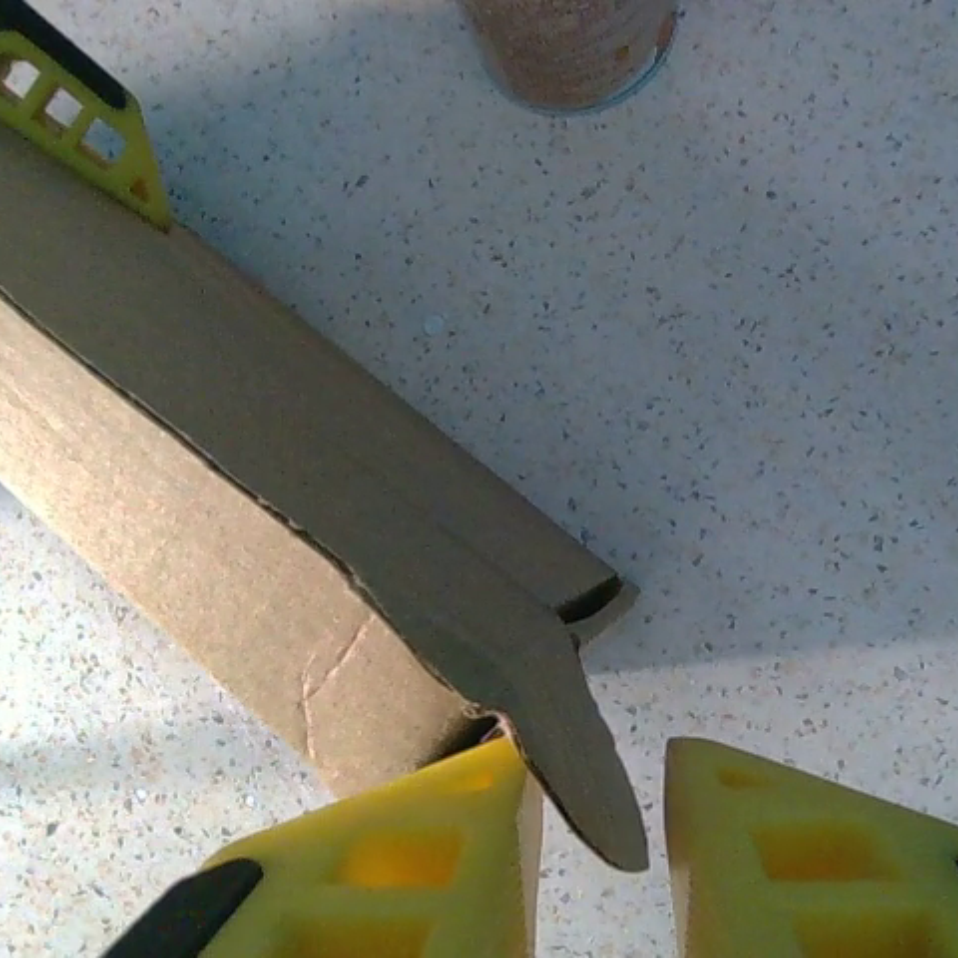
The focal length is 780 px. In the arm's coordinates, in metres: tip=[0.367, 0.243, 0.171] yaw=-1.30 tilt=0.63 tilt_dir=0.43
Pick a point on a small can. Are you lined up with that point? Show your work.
Small can: pixel (559, 54)
Spot straight below the gripper: (659, 676)
Error right in the picture ≈ -0.026 m
Error up in the picture ≈ 0.195 m
Picture right, in the arm's axes = (cos(yaw), sin(yaw)) = (cos(-1.30), sin(-1.30)) = (0.267, -0.964)
Picture up, in the arm's axes = (-sin(yaw), cos(yaw)) = (0.964, 0.267)
Move = error right * picture right + error up * picture up = -0.026 * (0.267, -0.964) + 0.195 * (0.964, 0.267) = (0.181, 0.077) m
New position = tip + move = (0.367, 0.243) + (0.181, 0.077) = (0.548, 0.320) m
Distance to move = sqrt(0.181^2 + 0.077^2) = 0.197 m
Lined up (within 0.02 m)? 0.197 >= 0.02, so no
